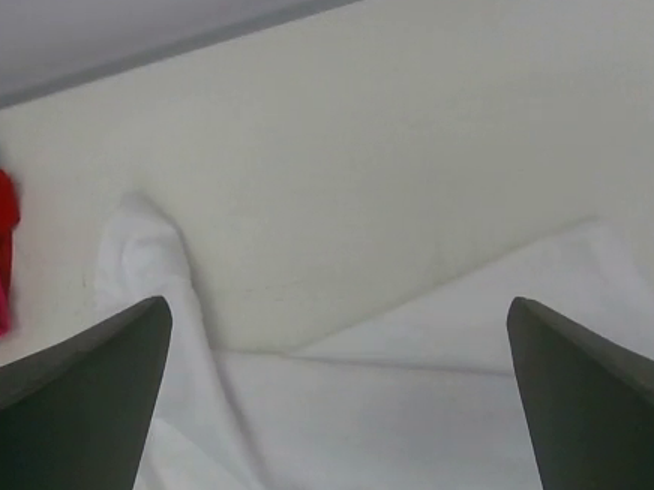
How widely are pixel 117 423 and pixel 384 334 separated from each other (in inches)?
12.45

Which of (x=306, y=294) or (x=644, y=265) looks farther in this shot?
(x=306, y=294)

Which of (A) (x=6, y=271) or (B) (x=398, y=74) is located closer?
(B) (x=398, y=74)

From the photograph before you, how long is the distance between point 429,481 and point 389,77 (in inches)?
12.51

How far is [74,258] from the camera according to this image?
560 millimetres

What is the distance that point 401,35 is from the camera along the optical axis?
502 millimetres

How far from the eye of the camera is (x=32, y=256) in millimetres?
583

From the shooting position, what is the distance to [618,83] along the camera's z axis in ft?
1.37

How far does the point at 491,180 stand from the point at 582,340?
13.14 inches

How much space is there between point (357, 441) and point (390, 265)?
128mm

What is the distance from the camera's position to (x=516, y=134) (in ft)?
1.42

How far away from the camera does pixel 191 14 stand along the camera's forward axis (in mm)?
579

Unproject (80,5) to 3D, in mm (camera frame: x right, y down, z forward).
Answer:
(-239, -233, 570)

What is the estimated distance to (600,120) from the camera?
0.41m

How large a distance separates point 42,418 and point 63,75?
666mm

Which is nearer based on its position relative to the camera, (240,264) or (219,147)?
(240,264)

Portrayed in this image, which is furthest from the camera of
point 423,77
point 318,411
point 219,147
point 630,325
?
point 219,147

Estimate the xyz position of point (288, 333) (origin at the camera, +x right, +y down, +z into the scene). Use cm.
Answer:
(-2.9, 6.8, 45.1)

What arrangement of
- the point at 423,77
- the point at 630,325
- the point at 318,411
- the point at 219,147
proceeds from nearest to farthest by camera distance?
the point at 630,325 < the point at 318,411 < the point at 423,77 < the point at 219,147

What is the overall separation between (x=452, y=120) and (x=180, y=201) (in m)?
0.25

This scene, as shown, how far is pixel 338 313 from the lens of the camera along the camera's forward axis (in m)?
0.44

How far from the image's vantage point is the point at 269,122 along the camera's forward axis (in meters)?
0.53

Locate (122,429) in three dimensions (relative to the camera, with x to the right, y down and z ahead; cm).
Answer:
(-4.2, 3.8, 12.1)
